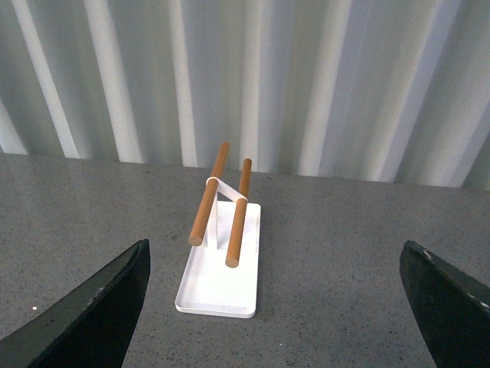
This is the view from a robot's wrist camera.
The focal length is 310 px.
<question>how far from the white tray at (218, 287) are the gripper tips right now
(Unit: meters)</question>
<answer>0.35 meters</answer>
